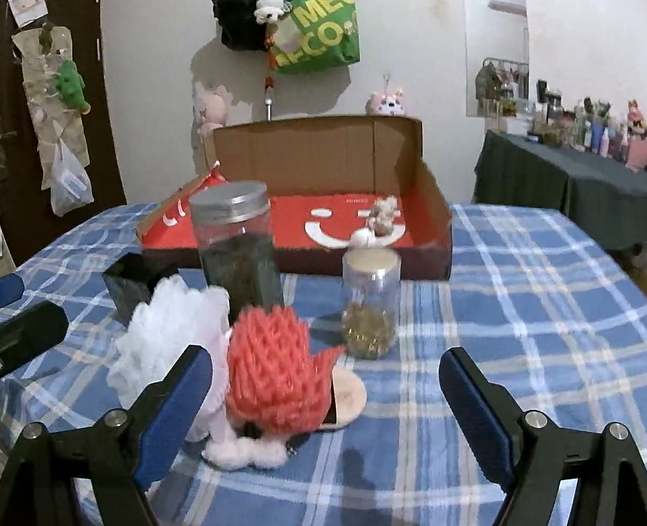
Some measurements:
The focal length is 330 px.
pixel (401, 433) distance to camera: 0.184 m
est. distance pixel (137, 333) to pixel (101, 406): 0.112 m
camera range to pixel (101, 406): 0.198 m
